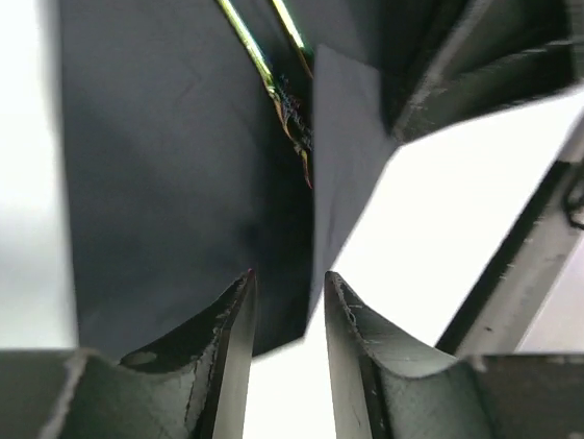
- As seen in the photo, which lies farther from the camera: the spot at [201, 155] or the spot at [422, 431]?
- the spot at [201, 155]
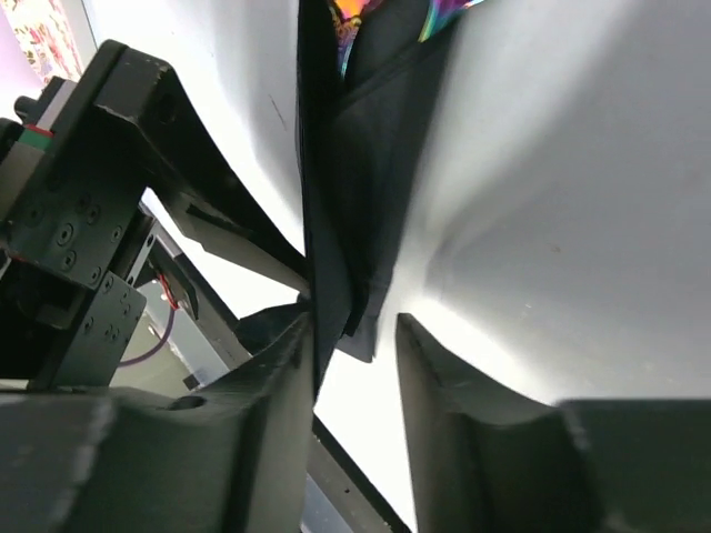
- As seen in the photo, which lies farther from the camera: the spot at [410, 380] or the spot at [350, 379]?
- the spot at [350, 379]
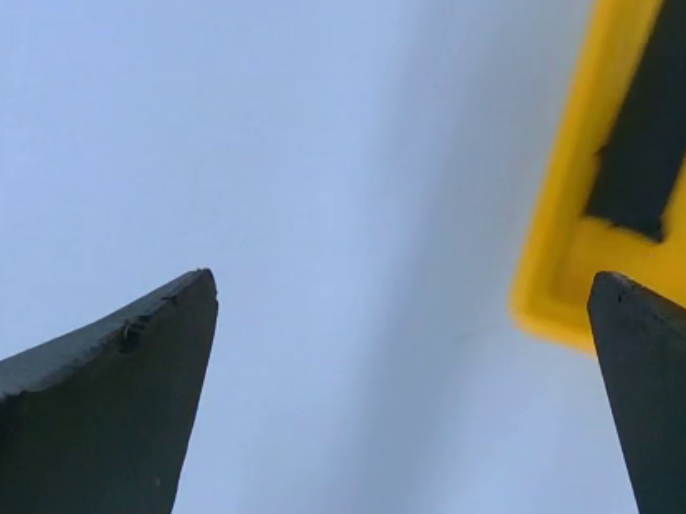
- As seen in the photo, which lies farther from the camera: the spot at [590, 447] or the spot at [0, 151]?
- the spot at [0, 151]
